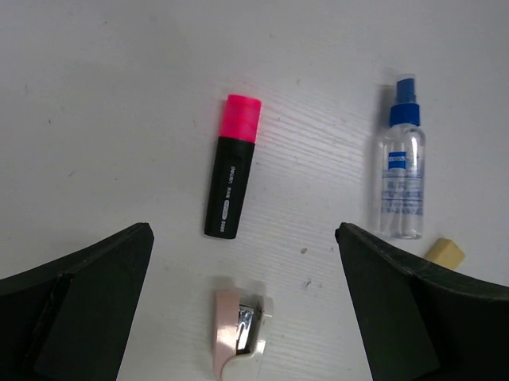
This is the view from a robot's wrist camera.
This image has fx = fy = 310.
Operator: Placing a thin print of this photo face down on a lightbox and looking down through the paper, which side would the bottle at (403, 142) appear on: left or right?
Robot: Left
Operator: Where should a highlight box go to cover the bottle at (403, 142), right or left?
Robot: Right
